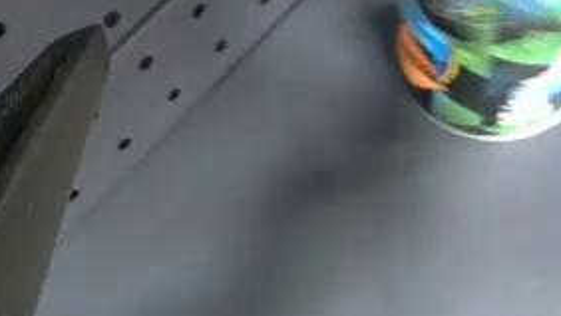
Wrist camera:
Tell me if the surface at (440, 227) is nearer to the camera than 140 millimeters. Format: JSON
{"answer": false}
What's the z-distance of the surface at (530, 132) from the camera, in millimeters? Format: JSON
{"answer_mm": 223}
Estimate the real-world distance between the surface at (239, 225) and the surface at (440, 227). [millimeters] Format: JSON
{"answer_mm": 69}
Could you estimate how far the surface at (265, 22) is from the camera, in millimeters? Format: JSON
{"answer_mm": 250}
